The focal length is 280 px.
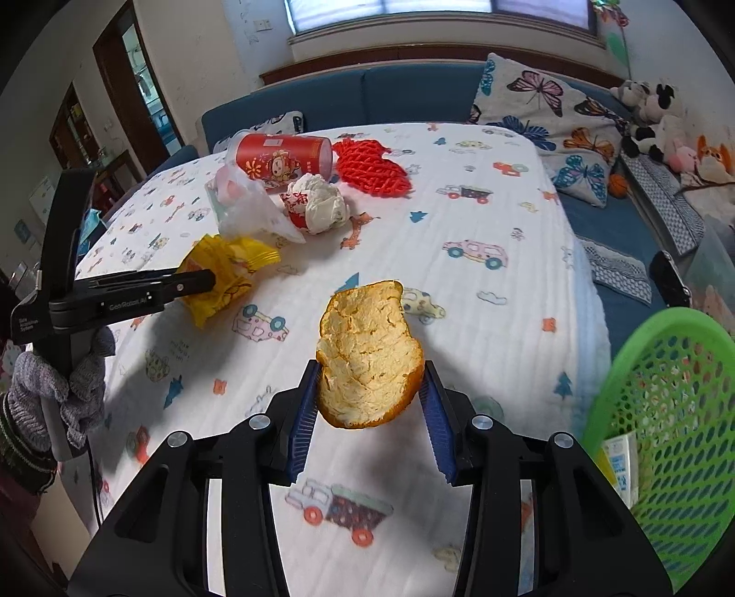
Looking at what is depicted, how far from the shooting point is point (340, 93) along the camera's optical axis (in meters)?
1.005

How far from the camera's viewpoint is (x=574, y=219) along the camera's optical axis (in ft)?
2.106

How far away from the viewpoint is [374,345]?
131 mm

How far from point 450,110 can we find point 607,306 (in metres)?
0.905

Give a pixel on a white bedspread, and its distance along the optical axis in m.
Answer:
(505, 192), 0.256 m

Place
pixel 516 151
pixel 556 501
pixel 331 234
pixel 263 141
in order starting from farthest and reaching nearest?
pixel 516 151, pixel 263 141, pixel 331 234, pixel 556 501

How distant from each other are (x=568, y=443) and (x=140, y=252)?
0.520 m

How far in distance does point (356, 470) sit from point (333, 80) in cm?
134.3

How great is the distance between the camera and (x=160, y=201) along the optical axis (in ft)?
1.496

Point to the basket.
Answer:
(665,413)

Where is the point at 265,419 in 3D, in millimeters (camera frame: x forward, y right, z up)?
(74, -31, -37)

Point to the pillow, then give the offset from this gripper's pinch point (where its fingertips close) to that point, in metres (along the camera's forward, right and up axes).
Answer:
[551,124], offset (0.559, 0.617, 0.624)

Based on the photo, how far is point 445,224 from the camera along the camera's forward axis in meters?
0.238

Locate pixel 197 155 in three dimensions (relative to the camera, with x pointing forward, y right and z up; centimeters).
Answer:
(138.6, -109.7, 89.3)

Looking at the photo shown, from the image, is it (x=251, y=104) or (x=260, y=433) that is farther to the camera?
(x=251, y=104)

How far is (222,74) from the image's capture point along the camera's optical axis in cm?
110.7

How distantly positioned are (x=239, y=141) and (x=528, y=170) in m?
0.350

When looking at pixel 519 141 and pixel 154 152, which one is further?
pixel 154 152

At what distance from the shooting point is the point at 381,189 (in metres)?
0.269

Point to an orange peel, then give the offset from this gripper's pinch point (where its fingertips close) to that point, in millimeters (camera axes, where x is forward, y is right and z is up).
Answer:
[370, 357], offset (-4, -1, 9)

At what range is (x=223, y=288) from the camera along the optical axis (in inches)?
8.34
